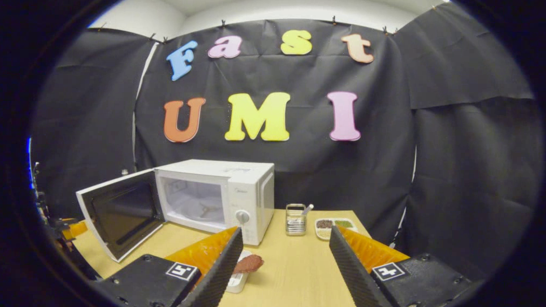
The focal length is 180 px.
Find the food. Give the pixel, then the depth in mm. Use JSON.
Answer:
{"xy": [248, 264], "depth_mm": 292}

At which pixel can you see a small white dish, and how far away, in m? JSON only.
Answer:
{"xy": [236, 282], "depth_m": 0.264}

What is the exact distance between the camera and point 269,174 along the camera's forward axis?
0.644 m

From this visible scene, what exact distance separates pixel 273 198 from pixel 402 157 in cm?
72.9

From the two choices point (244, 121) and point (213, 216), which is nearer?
point (213, 216)

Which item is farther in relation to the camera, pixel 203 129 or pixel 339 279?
pixel 203 129

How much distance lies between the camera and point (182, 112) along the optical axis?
0.952m

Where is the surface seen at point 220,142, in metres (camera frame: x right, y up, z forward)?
(-0.303, 0.075, 0.954)

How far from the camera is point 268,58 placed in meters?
0.909

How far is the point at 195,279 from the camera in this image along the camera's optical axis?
0.193 feet

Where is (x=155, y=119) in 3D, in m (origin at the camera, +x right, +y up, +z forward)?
(-0.775, 0.263, 0.927)

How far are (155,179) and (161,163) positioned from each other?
0.489 metres

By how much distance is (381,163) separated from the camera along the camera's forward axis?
0.790m

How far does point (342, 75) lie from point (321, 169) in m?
0.618

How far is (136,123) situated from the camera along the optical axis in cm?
89.7

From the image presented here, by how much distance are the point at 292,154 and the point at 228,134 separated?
377 mm

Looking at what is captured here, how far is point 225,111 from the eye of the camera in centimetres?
95.1

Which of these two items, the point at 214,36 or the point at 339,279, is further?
the point at 214,36

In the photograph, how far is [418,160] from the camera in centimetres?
67.0
